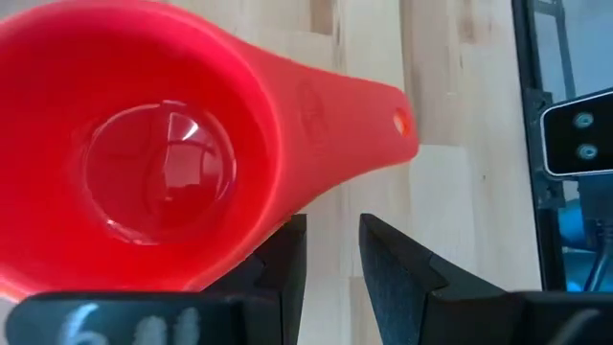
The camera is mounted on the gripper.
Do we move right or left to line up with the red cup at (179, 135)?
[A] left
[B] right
[A] left
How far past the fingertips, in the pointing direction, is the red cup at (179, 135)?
2.3cm.
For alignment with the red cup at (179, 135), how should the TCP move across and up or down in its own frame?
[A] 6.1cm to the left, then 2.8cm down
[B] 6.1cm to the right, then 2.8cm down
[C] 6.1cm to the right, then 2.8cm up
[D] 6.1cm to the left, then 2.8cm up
[D] 6.1cm to the left, then 2.8cm up
